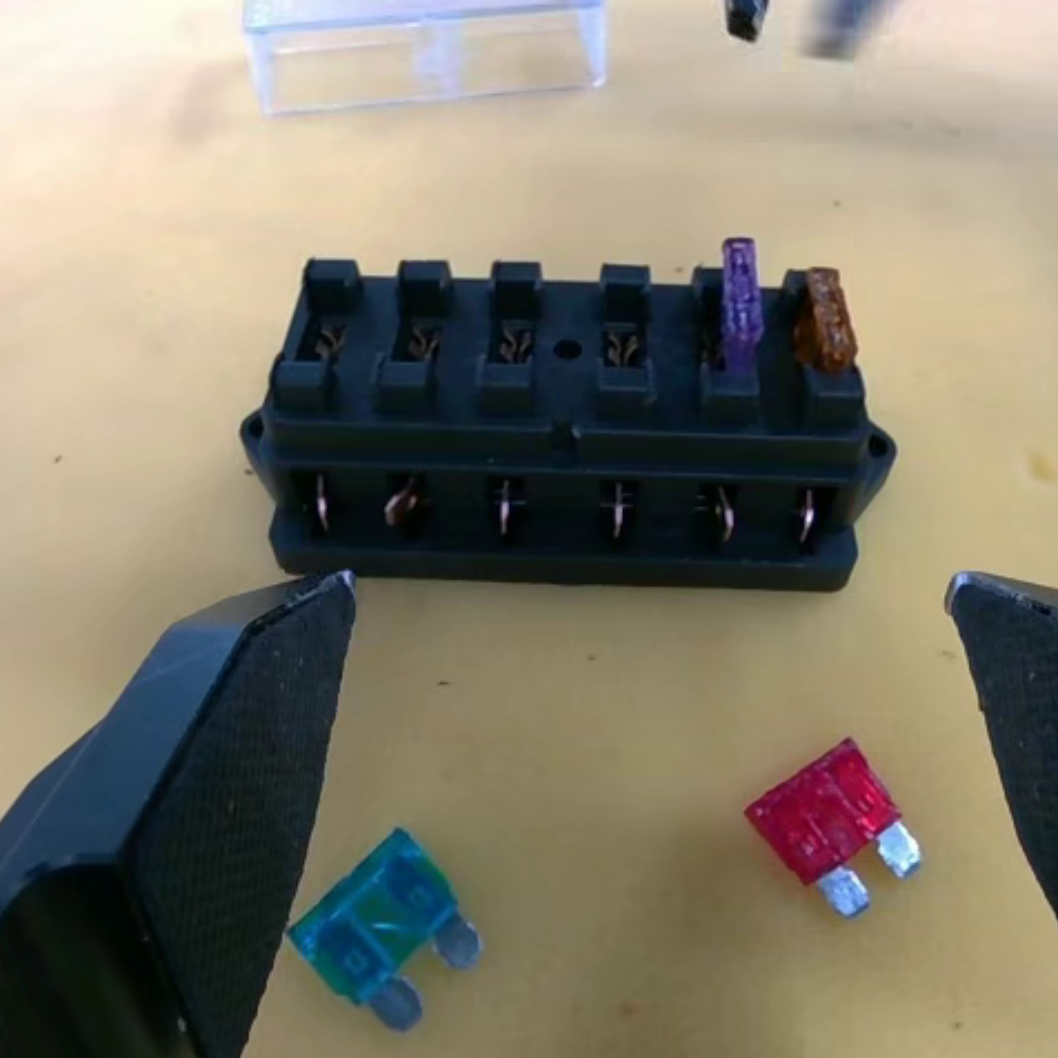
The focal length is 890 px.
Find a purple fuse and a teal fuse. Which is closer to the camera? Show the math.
Purple fuse: pixel (741, 296), depth ≈ 13.5 cm
Teal fuse: pixel (381, 921), depth ≈ 11.3 cm
Depths: 11.3 < 13.5
Closer to the camera: teal fuse
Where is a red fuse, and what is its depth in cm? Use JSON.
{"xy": [830, 816], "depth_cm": 12.1}
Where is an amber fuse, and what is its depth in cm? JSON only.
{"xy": [825, 323], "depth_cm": 13.5}
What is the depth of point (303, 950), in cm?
11.1
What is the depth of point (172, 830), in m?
0.061
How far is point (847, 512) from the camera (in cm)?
14.2
